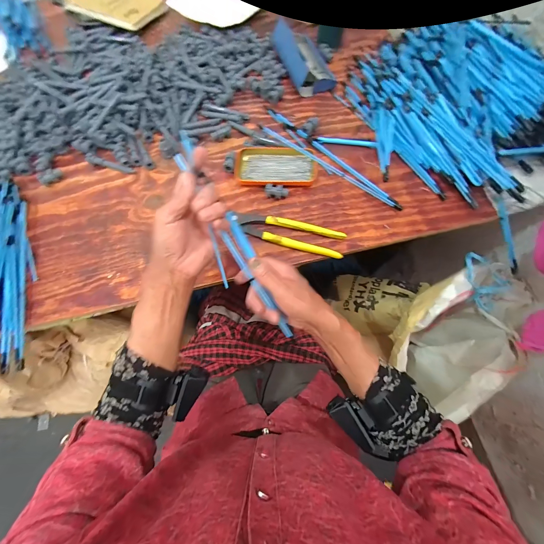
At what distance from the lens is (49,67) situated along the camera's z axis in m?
0.61

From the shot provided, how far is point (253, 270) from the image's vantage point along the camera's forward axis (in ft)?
1.15

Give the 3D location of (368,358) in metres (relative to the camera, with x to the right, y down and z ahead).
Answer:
(0.122, 0.109, 0.330)

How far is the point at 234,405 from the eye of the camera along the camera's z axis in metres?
0.55

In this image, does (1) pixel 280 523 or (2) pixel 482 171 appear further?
(2) pixel 482 171

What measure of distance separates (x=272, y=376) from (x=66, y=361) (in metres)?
0.66

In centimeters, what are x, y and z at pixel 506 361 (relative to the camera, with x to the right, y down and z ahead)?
(42.9, 16.3, 47.8)

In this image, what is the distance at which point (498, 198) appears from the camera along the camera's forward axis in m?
0.48

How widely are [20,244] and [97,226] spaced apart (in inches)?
5.06

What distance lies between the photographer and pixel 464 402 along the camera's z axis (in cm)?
44.3

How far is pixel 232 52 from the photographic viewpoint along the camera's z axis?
0.59 meters

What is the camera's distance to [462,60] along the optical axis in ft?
1.64

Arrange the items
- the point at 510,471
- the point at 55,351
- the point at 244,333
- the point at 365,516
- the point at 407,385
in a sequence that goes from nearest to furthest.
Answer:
1. the point at 365,516
2. the point at 407,385
3. the point at 244,333
4. the point at 55,351
5. the point at 510,471

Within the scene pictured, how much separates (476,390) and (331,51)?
0.76 meters

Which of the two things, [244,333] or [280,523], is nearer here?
[280,523]

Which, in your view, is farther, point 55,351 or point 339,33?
point 55,351

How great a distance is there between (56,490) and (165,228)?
252 millimetres

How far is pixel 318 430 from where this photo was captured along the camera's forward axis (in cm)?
48.3

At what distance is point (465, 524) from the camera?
20.9 centimetres

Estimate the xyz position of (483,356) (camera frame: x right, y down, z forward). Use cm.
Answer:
(41.8, 16.8, 51.7)

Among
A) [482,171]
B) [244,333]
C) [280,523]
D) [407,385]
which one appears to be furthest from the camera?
[244,333]

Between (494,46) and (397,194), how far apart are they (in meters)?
0.35

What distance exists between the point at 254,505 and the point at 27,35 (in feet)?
3.68
